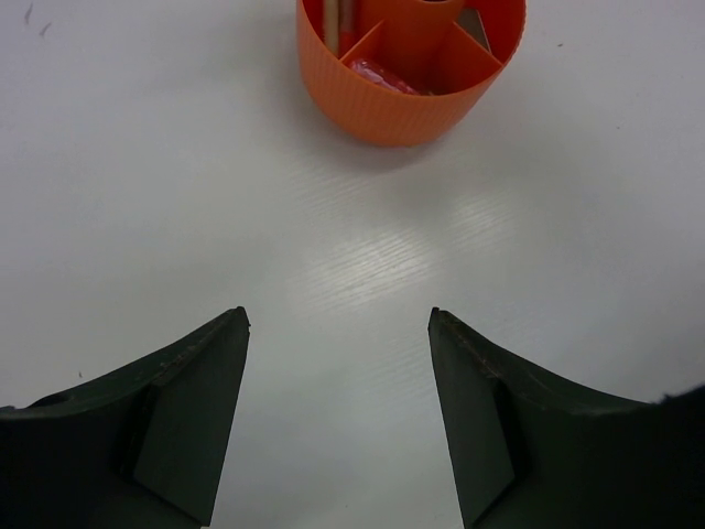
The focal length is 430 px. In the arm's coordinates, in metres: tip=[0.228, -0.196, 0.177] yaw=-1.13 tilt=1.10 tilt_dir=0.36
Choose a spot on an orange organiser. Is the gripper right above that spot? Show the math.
Orange organiser: pixel (414, 38)
Where the gripper would land: (310, 342)
Error right in the picture ~ 0.059 m
Error up in the picture ~ 0.189 m
Picture right, in the arm's axes = (cos(yaw), sin(yaw)) = (cos(-1.13), sin(-1.13)) = (0.427, -0.904)
Picture up, in the arm's axes = (-sin(yaw), cos(yaw)) = (0.904, 0.427)
Move = error right * picture right + error up * picture up = 0.059 * (0.427, -0.904) + 0.189 * (0.904, 0.427) = (0.196, 0.027) m
Goal = tip + move = (0.228, -0.196) + (0.196, 0.027) = (0.424, -0.169) m
Length of the move = sqrt(0.196**2 + 0.027**2) = 0.198 m
Lined up (within 0.02 m)? 0.198 >= 0.02, so no
